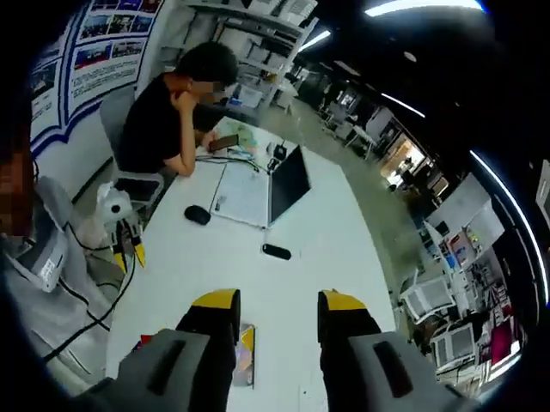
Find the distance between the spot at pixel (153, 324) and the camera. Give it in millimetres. 322 mm from the camera.
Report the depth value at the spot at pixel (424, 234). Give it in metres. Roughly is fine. The camera is 3.38 m from the spot at pixel (424, 234).
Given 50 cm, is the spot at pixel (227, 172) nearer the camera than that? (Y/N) N
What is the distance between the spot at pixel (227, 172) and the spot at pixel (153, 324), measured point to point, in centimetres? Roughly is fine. roughly 72 cm
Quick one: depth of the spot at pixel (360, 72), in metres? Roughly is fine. 3.70 m, roughly.
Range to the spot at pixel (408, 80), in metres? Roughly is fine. That's 2.37 m.
